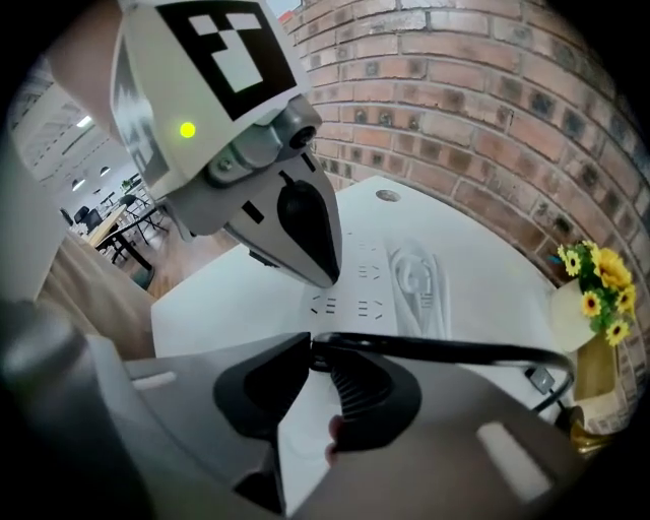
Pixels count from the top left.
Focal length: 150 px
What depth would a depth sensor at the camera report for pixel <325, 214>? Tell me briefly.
The depth of pixel <325, 214> is 132 millimeters.
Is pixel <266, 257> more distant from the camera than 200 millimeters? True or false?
False.
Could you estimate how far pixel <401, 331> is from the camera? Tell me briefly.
The depth of pixel <401, 331> is 128 millimeters.
